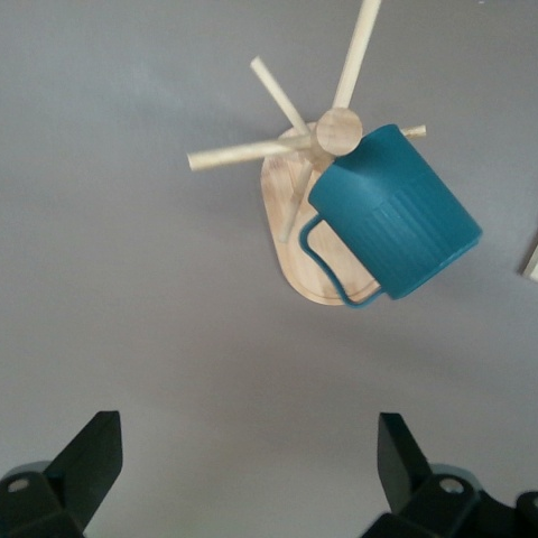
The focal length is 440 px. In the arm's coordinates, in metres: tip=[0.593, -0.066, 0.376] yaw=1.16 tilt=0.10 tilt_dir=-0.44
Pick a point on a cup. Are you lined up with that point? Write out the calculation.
Cup: at (397, 213)
Where the gripper would land: (269, 267)
Offset right in the picture ≈ 0.086 m
Offset up in the picture ≈ 0.077 m
Picture right, in the arm's axes = (cos(yaw), sin(yaw)) = (cos(1.16), sin(1.16)) = (0.399, 0.917)
Picture up, in the arm's axes = (-sin(yaw), cos(yaw)) = (-0.917, 0.399)
Move = offset right × picture right + offset up × picture up = 0.086 × (0.399, 0.917) + 0.077 × (-0.917, 0.399) = (-0.036, 0.110) m
Target = tip + move = (0.593, -0.066) + (-0.036, 0.110) = (0.557, 0.044) m
Distance to move = √((-0.036)² + 0.110²) = 0.116 m
Lined up (within 0.02 m)? 0.116 ≥ 0.02, so no
